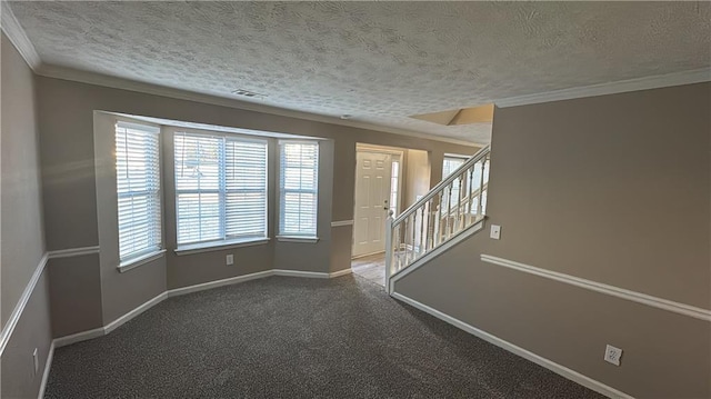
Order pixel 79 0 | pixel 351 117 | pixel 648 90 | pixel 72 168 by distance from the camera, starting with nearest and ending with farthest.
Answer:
1. pixel 79 0
2. pixel 648 90
3. pixel 72 168
4. pixel 351 117

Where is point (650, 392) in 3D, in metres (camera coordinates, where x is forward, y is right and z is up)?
(2.09, 1.97, -1.29)

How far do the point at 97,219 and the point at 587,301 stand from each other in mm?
3962

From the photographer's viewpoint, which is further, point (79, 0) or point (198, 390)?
point (198, 390)

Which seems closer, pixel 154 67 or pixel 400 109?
pixel 154 67

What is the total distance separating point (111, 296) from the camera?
282 centimetres

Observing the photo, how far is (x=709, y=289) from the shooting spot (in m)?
1.87

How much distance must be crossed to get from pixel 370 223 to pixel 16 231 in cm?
456

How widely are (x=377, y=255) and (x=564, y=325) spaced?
3.53 m

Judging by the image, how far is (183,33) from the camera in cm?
160

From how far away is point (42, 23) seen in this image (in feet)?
5.10

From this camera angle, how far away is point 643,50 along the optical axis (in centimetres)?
157

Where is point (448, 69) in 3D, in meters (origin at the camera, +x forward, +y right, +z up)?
(2.02, 0.60, 0.84)

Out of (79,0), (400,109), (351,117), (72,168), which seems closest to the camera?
(79,0)

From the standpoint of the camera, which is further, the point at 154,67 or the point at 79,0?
the point at 154,67

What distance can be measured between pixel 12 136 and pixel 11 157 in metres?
0.12

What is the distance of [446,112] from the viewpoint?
4.07 metres

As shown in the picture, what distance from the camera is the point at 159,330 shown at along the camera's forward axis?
2867 millimetres

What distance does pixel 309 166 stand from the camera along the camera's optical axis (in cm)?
426

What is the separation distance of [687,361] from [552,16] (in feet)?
7.46

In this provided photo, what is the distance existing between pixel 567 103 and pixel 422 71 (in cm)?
122

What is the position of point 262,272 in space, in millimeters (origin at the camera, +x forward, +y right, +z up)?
(4301, -1274, -1007)

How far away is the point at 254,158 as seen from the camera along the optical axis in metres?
4.06
